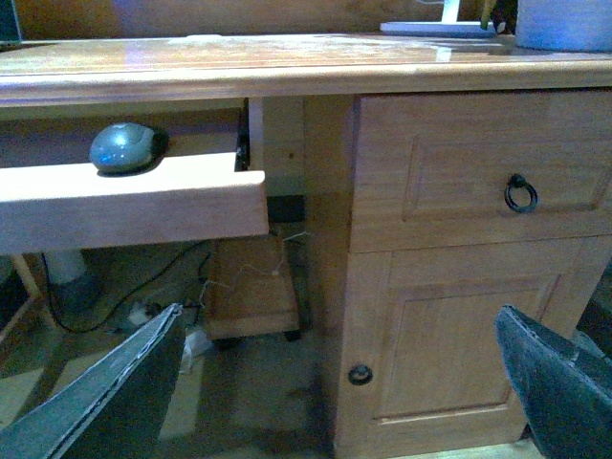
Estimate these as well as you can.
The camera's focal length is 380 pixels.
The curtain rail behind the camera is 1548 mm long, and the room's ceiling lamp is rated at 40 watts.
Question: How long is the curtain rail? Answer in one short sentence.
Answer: The curtain rail is 1548 mm long.

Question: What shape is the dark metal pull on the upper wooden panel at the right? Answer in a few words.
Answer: A ring

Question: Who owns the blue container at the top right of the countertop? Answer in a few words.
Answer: Can't tell from the photo

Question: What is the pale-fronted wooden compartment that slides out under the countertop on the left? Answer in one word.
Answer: Drawer

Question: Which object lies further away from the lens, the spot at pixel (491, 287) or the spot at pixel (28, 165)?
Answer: The spot at pixel (491, 287).

